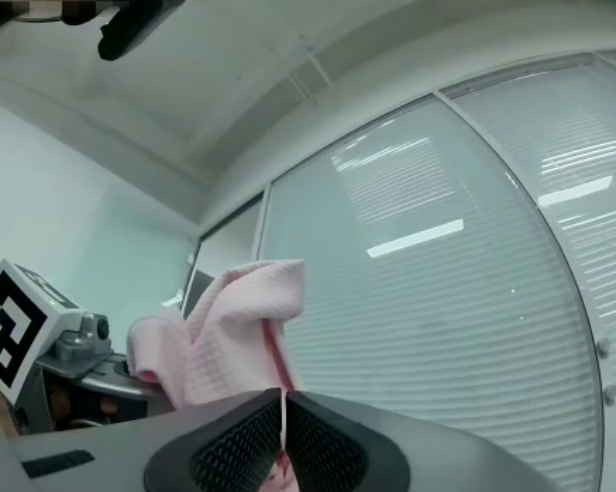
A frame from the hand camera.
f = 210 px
What's the depth of pixel (x=189, y=127) in this frame?
189.6 cm
Please tell me the depth of pixel (x=410, y=278) as seen from the camera.
55.8 cm
Taking depth into account, what's the distance between pixel (x=189, y=127) and pixel (x=353, y=339)?
240.1 cm
How much is the distance from pixel (x=410, y=278) to pixel (x=410, y=384)?
27.3 cm
Depth reading at pixel (x=162, y=303)?
132.0 cm
Along the viewing direction, how far away is pixel (x=317, y=205)?
97.1 cm
